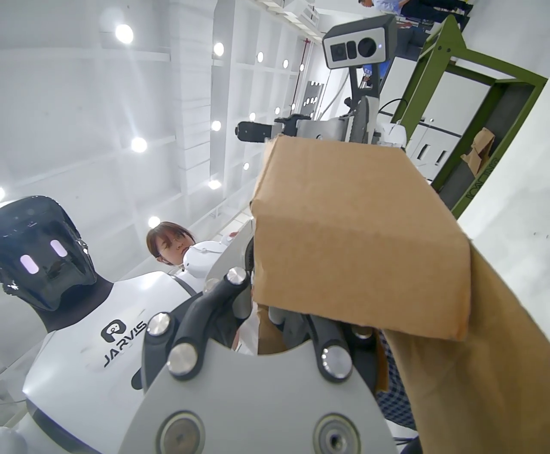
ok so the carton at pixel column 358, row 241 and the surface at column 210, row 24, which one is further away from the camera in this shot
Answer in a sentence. The surface at column 210, row 24 is the farther one.
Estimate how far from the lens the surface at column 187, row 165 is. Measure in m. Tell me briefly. Estimated at 4.25 metres.
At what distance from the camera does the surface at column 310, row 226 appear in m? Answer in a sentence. The camera is 0.07 metres from the surface at column 310, row 226.
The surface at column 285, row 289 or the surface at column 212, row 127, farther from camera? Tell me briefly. The surface at column 212, row 127.
